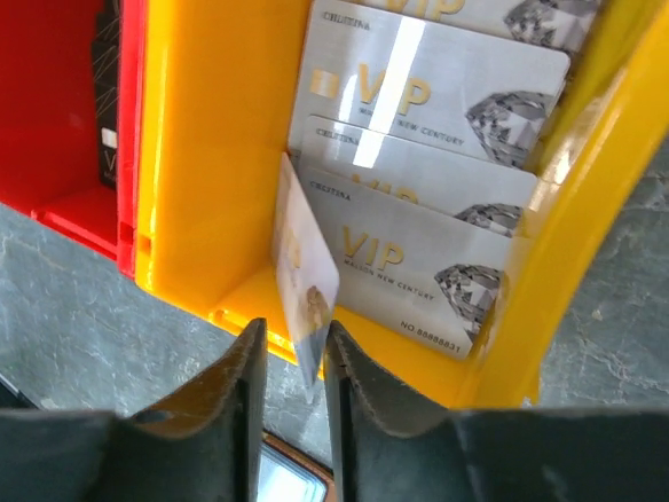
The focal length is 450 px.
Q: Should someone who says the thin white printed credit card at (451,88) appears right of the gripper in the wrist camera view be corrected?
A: no
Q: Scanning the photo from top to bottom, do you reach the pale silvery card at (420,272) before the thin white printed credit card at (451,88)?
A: no
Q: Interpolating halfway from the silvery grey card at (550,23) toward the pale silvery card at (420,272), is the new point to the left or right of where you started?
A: left
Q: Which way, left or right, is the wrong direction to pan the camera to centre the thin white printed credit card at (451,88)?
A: left
